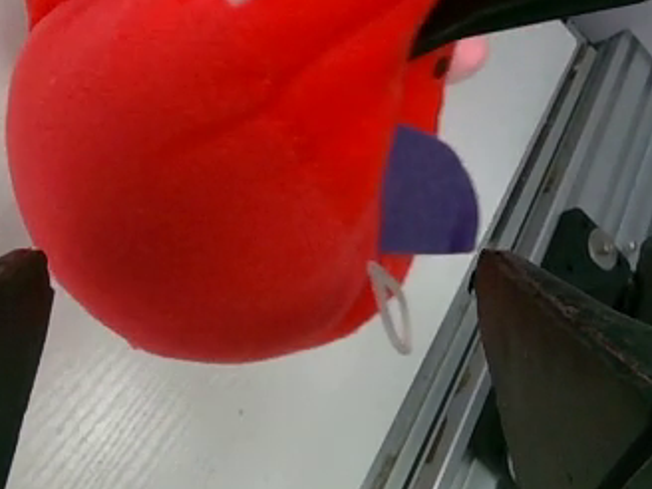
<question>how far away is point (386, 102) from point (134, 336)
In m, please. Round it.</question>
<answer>0.07 metres</answer>
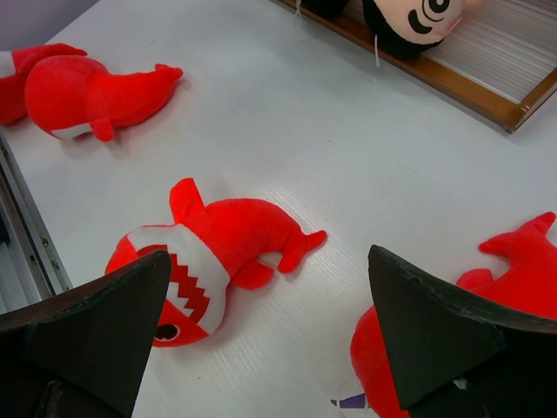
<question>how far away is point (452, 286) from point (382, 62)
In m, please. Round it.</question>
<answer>0.41 metres</answer>
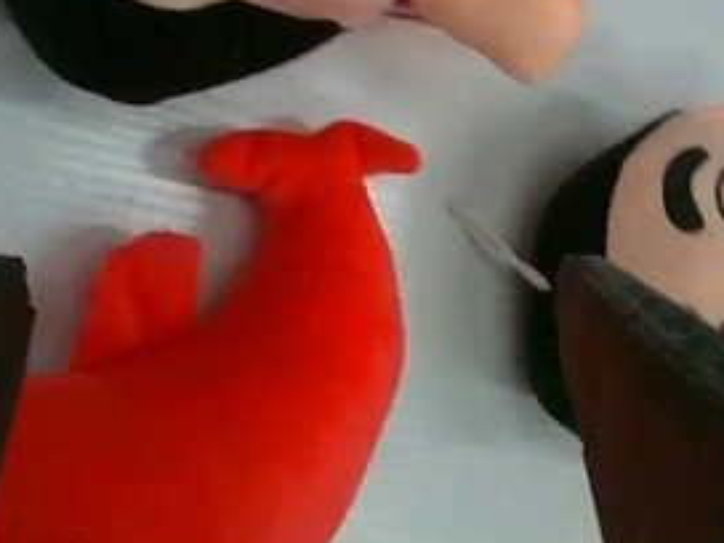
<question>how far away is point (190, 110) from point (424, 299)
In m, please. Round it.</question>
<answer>0.10 metres</answer>
